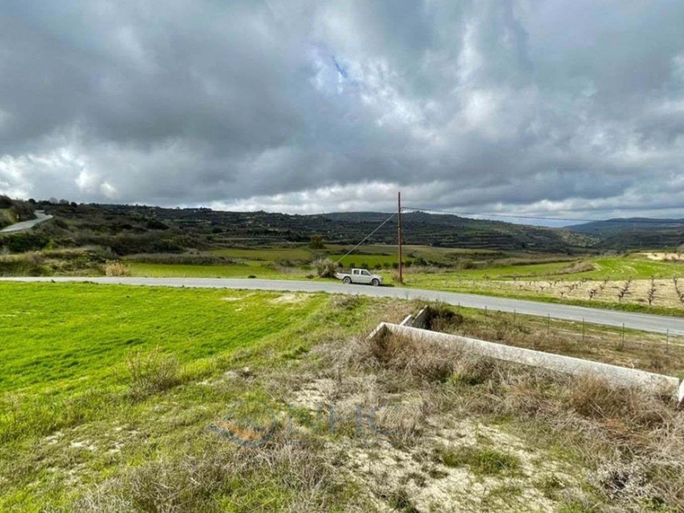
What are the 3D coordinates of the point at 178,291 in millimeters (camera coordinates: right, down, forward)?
(-10216, 2172, 21800)

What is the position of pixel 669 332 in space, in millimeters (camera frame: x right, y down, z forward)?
(14043, 3317, 17692)

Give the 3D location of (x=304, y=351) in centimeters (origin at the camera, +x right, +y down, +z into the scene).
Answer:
(-111, 261, 1000)

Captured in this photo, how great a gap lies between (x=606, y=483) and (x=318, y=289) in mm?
19852

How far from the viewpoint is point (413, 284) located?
99.4ft

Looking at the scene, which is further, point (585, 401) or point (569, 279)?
point (569, 279)

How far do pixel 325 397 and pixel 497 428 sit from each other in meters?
2.93

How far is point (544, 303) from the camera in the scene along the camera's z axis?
2474 cm

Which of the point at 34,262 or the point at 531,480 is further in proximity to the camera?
the point at 34,262

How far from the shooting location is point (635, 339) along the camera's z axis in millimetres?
15510

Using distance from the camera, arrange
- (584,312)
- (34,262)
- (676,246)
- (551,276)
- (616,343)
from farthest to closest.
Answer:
(551,276) > (34,262) > (584,312) > (616,343) > (676,246)

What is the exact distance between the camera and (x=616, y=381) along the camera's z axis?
25.7 feet

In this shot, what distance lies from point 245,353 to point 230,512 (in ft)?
19.4

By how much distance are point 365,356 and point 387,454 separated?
12.8 ft

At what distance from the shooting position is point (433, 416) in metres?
6.53

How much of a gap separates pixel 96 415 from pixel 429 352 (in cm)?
688

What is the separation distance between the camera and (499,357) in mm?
9521

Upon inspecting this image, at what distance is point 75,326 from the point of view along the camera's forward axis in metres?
12.3

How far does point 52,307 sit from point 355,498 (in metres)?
17.3

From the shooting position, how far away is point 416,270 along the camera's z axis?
44.9 metres

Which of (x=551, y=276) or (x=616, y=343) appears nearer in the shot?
(x=616, y=343)

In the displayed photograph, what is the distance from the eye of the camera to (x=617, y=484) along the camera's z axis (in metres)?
4.97

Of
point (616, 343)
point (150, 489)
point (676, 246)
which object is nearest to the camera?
point (150, 489)
